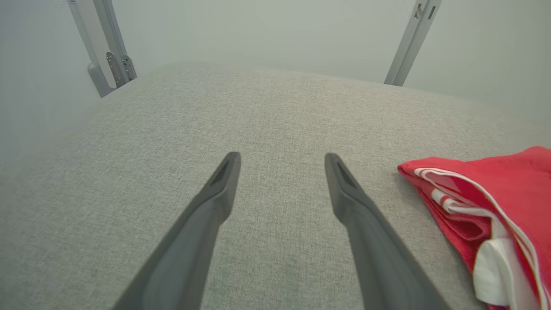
Where along the depth axis is pixel <207, 93>, counting from the camera in mm? -> 329 mm
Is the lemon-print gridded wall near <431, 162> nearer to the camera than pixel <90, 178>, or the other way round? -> not in the image
